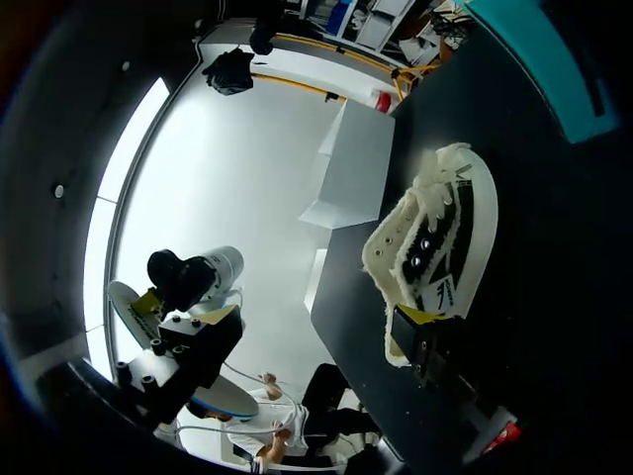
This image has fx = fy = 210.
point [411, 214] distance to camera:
20.9 cm.
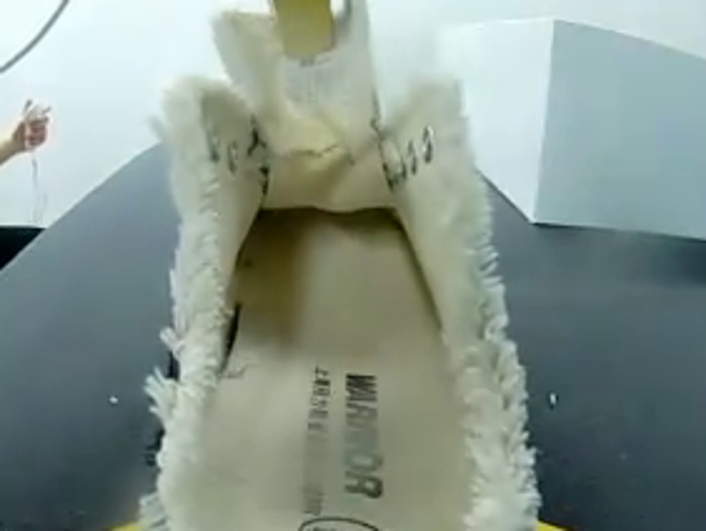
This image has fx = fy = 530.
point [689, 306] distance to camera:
24.4 cm.
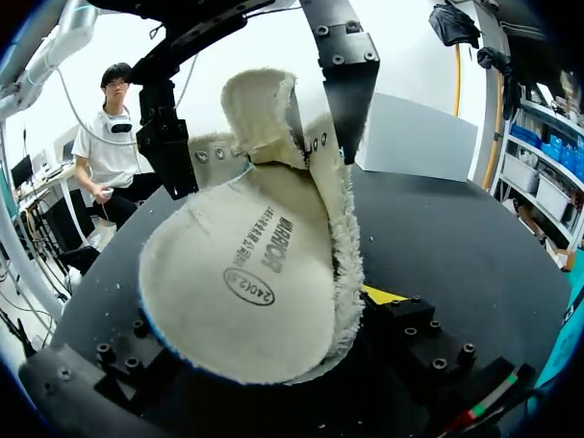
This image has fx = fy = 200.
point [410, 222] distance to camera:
20.1 cm.
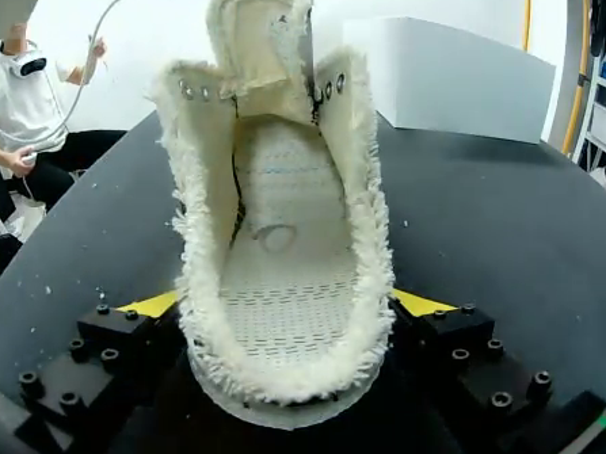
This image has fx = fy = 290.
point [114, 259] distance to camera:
14.2 cm.
